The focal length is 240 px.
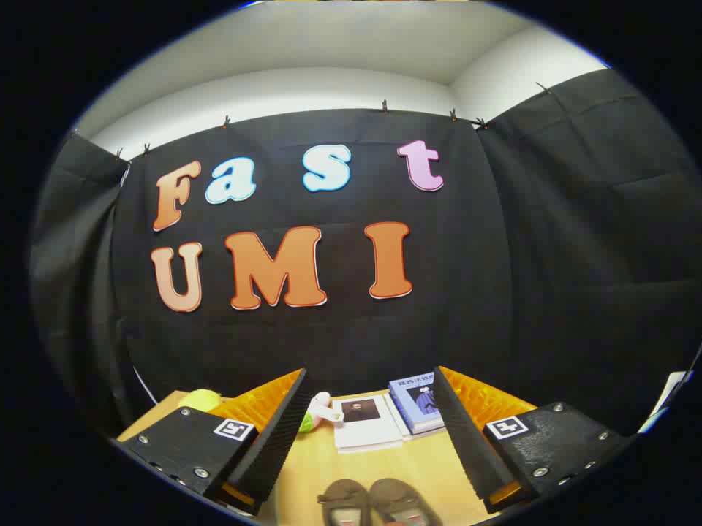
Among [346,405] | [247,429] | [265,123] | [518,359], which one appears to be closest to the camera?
[247,429]

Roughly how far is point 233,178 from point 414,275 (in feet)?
2.799

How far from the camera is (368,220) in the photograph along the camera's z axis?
86.5 centimetres

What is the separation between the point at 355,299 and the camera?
0.840 m

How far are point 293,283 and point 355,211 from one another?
37.1 centimetres

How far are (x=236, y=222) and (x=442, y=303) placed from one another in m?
0.869

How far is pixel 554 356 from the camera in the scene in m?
0.613

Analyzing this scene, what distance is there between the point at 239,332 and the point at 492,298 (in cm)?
102.3

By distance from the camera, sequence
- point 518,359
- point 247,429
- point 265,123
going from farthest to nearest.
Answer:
point 265,123 → point 518,359 → point 247,429

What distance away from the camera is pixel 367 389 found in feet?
2.670

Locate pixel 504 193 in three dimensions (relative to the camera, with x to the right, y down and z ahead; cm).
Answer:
(68.4, -37.5, 88.1)

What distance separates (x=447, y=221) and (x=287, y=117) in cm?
90.4

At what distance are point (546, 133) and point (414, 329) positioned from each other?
1160 millimetres

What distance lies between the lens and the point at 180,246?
0.811 m

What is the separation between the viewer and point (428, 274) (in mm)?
867

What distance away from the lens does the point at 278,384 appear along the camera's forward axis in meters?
0.116

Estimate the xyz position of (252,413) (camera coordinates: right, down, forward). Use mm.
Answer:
(-49, 79, 84)

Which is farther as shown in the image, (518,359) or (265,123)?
(265,123)

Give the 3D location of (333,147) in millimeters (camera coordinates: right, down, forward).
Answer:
(-81, -549, 885)

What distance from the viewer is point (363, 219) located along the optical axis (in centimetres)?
86.4

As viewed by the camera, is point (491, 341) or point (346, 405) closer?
point (346, 405)

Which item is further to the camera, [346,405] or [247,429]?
[346,405]

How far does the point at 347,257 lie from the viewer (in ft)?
2.782
